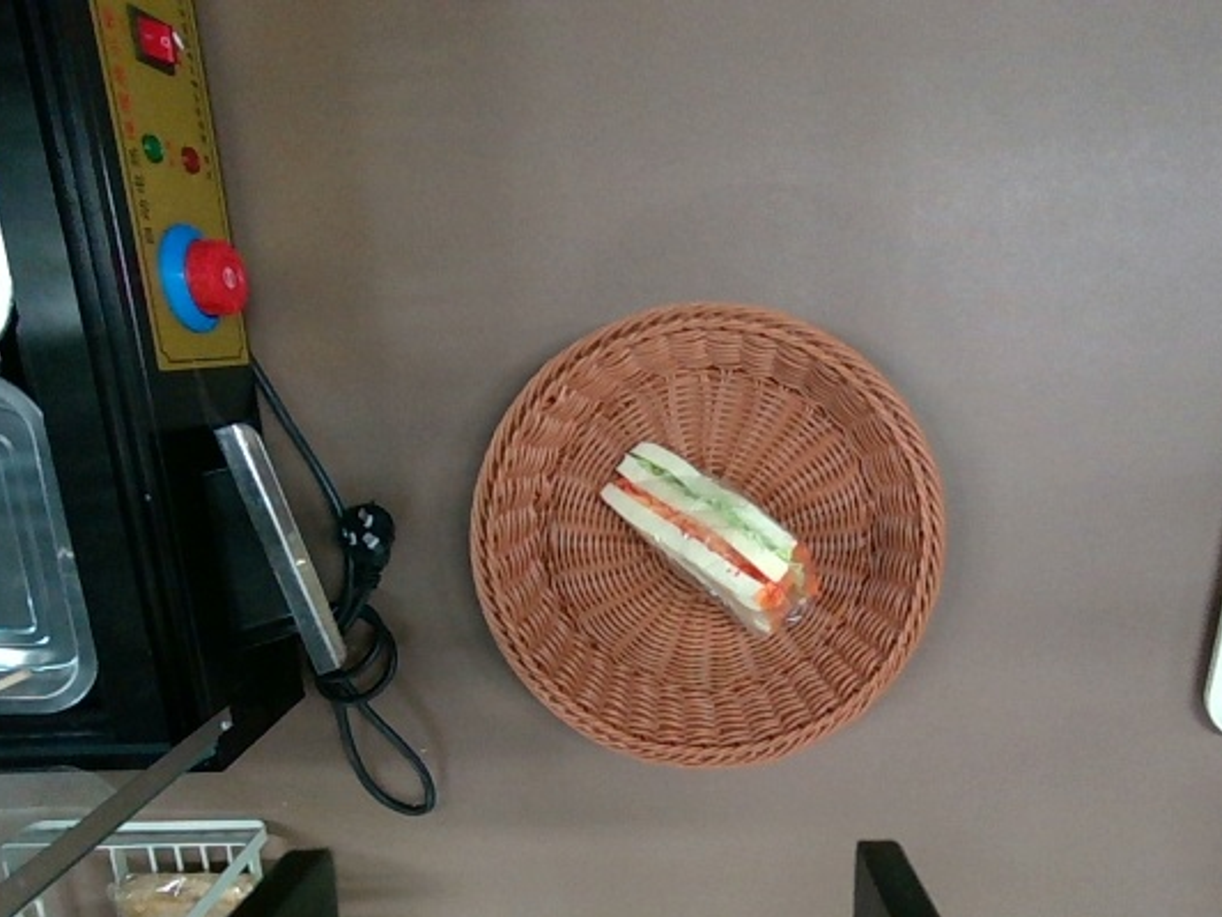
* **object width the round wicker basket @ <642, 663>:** 11.5 inches
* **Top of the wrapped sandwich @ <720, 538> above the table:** 4.9 inches
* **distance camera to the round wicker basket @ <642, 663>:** 24.2 inches
